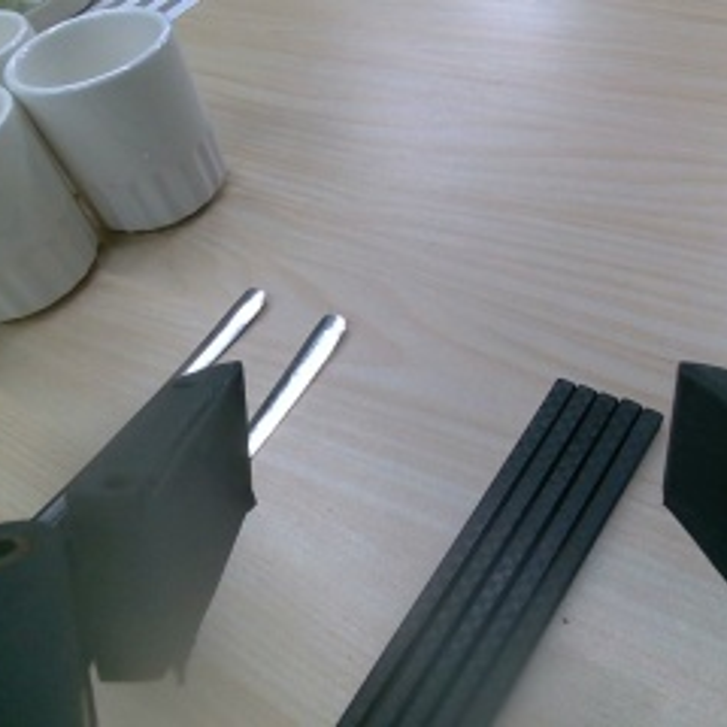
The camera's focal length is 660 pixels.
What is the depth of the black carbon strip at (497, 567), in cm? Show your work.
True size ≈ 2.9 cm
Edges: (454, 540), (556, 605)
Size in the image = sqrt((556 - 454)^2 + (605 - 540)^2) = 121 px
Distance = focal length * true size / size in the image = 660 * 2.9 / 121 = 15.8 cm
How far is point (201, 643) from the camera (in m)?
0.167
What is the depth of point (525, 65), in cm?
31.8
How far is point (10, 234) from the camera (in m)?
0.229
